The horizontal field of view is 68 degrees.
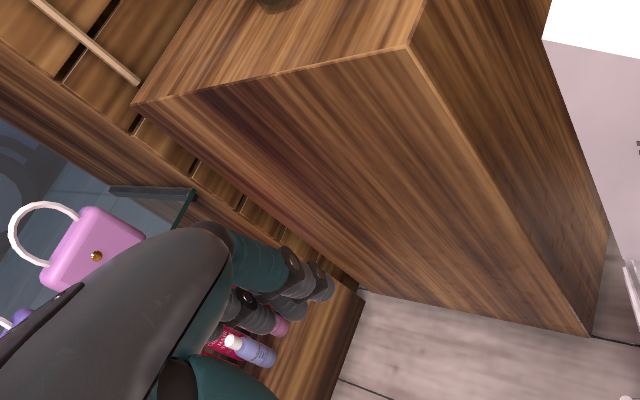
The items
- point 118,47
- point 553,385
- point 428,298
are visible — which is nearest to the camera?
point 118,47

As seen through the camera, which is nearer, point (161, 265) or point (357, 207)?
point (161, 265)

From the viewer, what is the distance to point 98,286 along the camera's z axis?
10.2 centimetres

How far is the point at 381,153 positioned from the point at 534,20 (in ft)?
0.722

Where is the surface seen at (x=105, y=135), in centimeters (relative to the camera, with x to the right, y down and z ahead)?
(-30.9, -9.3, 68.3)

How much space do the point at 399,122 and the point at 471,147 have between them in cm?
6.4

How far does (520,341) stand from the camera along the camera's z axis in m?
0.778

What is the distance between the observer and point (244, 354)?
811 mm

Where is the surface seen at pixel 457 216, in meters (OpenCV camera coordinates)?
(0.152, 0.018, 0.524)

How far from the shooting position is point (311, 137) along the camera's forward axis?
491mm

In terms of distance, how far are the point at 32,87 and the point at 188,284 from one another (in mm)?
641

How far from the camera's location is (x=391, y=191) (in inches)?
20.94

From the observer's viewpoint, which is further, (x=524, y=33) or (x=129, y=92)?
(x=129, y=92)

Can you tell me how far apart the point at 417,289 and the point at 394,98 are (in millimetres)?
536

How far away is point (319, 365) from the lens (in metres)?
0.898

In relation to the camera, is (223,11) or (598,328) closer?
(223,11)

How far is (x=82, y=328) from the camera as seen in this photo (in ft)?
0.284

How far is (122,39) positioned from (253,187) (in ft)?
0.861

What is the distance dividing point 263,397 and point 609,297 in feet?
2.604

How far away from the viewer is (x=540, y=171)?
1.730 ft

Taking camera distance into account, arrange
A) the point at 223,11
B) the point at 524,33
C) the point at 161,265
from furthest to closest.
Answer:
the point at 223,11 > the point at 524,33 > the point at 161,265

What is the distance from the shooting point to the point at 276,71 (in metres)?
0.415

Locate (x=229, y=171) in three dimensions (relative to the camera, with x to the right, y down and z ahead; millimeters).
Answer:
(-129, -41, 677)
